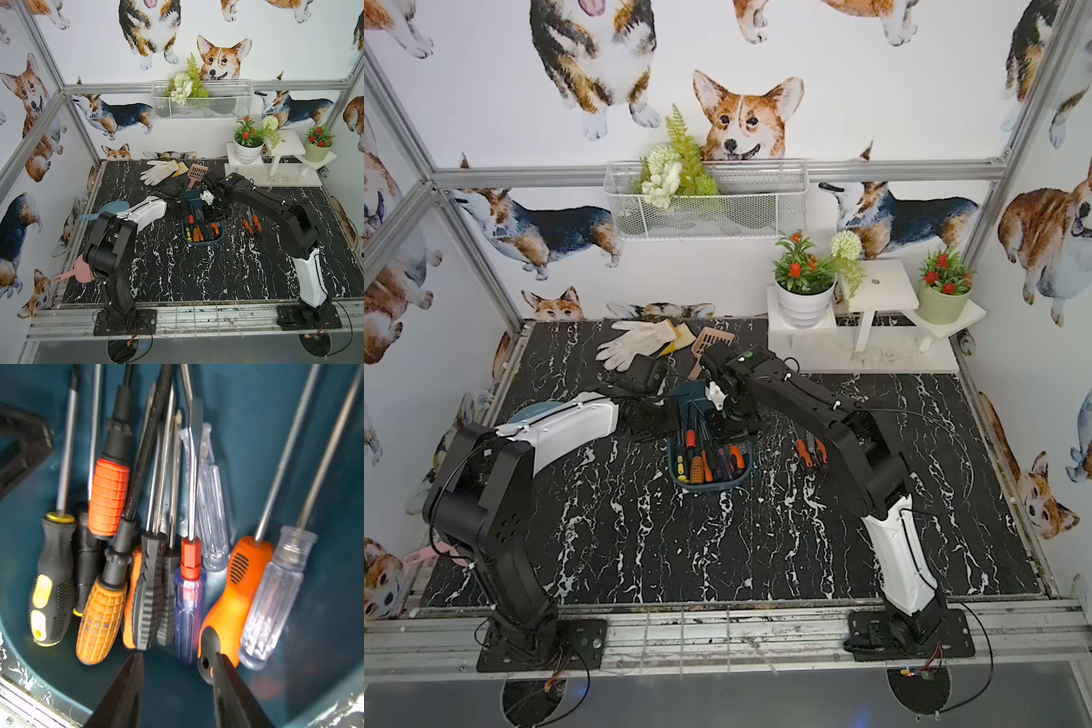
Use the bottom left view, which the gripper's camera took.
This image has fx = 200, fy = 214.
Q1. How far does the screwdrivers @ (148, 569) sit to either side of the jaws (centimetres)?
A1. 2.0 left

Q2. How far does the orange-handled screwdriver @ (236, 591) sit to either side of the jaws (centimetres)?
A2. 3.1 right

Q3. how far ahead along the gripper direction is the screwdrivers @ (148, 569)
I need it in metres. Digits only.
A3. 0.044

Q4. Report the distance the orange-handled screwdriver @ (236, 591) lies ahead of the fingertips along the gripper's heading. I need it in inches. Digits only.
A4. 1.2

